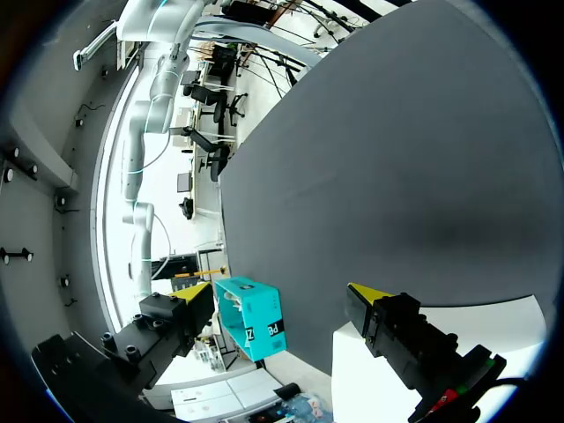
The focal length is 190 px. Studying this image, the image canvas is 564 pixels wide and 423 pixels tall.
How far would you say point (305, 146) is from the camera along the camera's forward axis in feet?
1.679

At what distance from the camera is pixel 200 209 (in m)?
3.004

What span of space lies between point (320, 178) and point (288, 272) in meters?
0.329

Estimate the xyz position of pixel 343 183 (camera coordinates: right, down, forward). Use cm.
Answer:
(14.7, -7.5, 41.2)

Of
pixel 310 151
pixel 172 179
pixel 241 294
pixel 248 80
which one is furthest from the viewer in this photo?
pixel 172 179

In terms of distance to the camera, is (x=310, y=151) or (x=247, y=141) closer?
(x=310, y=151)

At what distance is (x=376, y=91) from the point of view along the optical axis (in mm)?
299

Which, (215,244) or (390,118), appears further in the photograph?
(215,244)

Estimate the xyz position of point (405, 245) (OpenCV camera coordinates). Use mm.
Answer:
(235, 55, 288)

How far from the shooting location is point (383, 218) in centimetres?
32.9

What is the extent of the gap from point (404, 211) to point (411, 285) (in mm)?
143

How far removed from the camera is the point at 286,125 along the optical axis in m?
0.577

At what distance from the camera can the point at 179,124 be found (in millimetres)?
3240

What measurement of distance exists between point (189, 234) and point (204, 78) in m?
3.373

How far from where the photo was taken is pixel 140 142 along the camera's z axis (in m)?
0.488

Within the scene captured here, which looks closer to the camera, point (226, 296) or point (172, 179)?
point (226, 296)

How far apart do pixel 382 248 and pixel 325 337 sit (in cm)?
33.0

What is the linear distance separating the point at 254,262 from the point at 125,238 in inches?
121.66

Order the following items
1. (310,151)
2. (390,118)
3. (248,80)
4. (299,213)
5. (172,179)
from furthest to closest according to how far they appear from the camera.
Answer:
(172,179), (248,80), (299,213), (310,151), (390,118)

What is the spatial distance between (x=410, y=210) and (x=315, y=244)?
272mm

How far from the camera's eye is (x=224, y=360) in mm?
2799

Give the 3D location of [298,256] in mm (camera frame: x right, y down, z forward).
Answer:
(56, 125, 563)

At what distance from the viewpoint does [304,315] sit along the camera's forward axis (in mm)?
544
